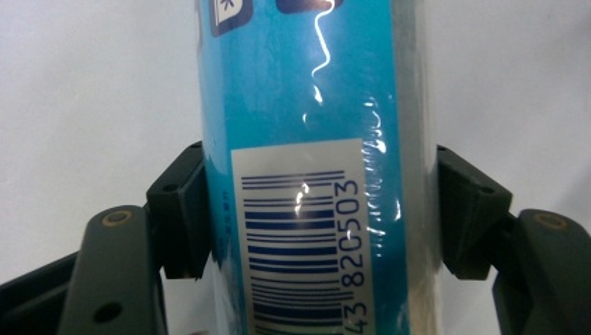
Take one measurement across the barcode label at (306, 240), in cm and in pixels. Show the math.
Physical size: about 2.7 cm
Edges: (239, 247), (368, 235)
Size in the image = sqrt((368 - 239)^2 + (247 - 235)^2) = 130 px
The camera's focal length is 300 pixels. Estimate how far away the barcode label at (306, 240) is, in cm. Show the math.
Depth = focal length * physical size / size in the image = 300 * 2.7 / 130 = 6.2 cm
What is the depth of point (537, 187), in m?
0.119
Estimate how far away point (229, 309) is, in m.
0.071
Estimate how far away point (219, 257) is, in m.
0.072
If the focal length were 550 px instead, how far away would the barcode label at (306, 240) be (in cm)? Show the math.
Depth = focal length * physical size / size in the image = 550 * 2.7 / 130 = 11.4 cm
